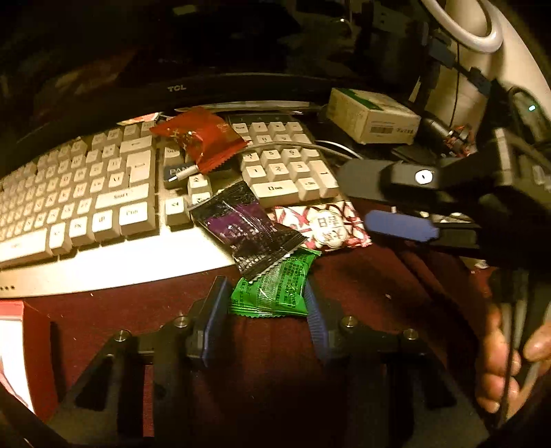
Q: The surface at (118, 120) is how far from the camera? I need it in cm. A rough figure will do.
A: It's 17 cm away.
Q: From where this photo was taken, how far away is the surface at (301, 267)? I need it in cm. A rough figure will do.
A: The depth is 12 cm.
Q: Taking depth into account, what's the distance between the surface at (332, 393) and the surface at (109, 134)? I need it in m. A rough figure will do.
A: My estimate is 0.27 m.
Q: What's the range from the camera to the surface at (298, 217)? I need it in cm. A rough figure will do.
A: 15 cm or so.
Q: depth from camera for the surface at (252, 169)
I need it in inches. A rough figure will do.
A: I'd say 6 in.
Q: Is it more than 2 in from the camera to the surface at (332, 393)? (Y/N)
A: Y.
